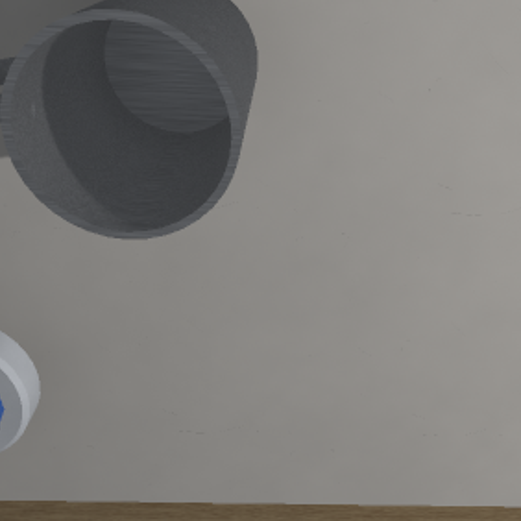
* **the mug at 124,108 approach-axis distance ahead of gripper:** 8.8 inches
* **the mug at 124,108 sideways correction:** 3.1 inches left
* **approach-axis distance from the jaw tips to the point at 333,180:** 9.0 inches
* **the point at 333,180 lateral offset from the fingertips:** 0.9 inches right
